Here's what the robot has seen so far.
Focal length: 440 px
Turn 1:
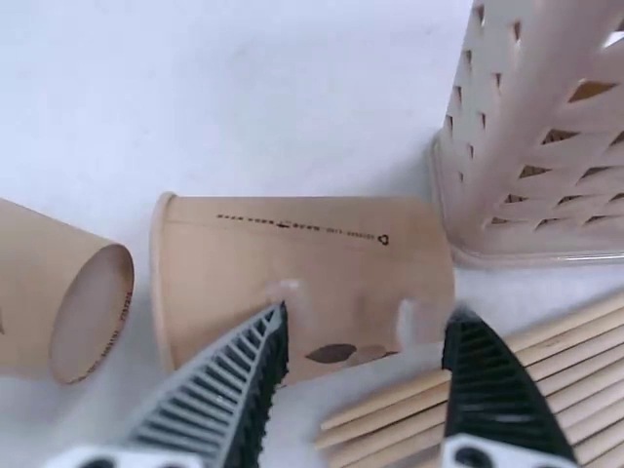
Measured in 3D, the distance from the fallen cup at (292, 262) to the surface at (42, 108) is 18.9 cm.
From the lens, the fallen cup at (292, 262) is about 12.5 cm away.
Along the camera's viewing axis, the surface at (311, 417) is 16.5 cm out.
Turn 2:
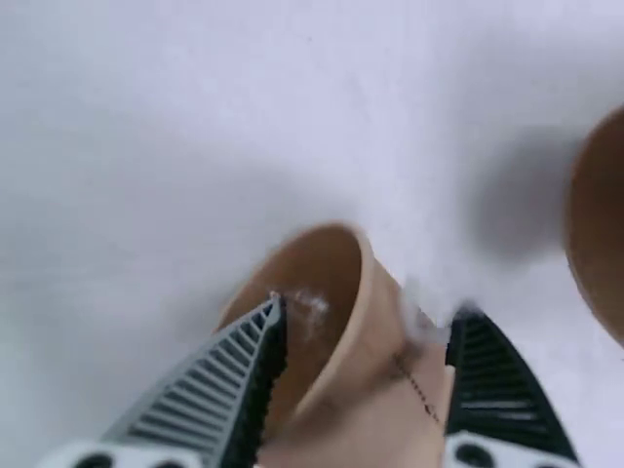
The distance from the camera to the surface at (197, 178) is 15.4 cm.
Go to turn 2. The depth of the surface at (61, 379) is 18.5 cm.
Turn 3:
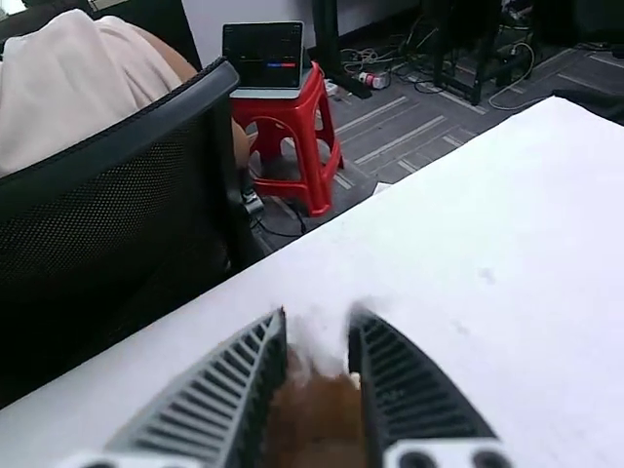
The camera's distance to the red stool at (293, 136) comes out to 138.9 cm.
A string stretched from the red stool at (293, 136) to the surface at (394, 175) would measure 47.3 cm.
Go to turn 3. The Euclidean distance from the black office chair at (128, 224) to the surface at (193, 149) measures 11.1 cm.
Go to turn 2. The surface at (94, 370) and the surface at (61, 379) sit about 1.5 cm from each other.
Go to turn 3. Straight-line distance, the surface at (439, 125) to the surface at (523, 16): 92.4 cm.
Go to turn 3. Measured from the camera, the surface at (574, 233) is 45.0 cm away.
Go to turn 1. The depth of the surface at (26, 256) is 13.7 cm.
